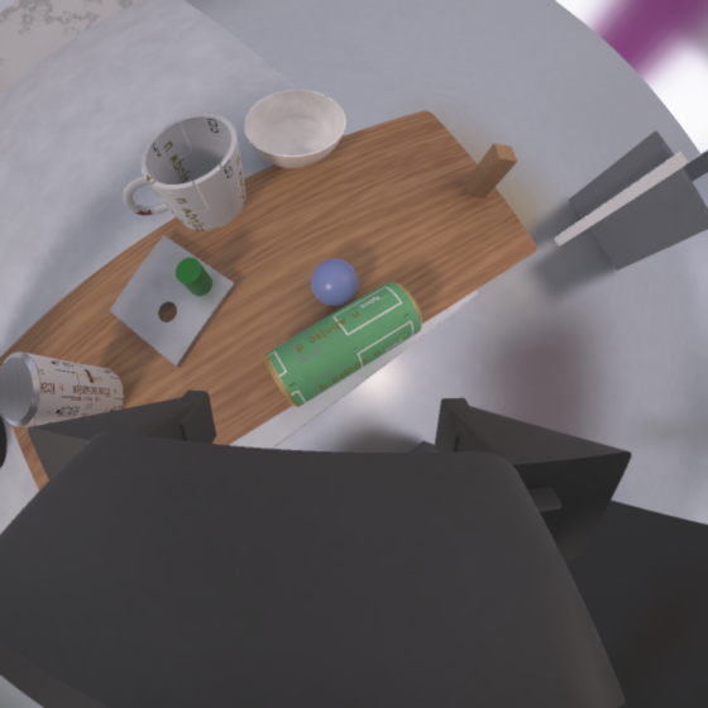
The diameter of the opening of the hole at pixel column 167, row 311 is 2.1cm.
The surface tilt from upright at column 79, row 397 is 0 degrees.
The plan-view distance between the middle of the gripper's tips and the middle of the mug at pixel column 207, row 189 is 24.5cm.
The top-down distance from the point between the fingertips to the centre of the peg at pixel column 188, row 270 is 15.7cm.
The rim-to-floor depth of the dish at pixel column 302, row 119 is 3.6cm.
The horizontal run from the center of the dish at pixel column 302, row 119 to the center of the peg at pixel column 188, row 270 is 19.9cm.
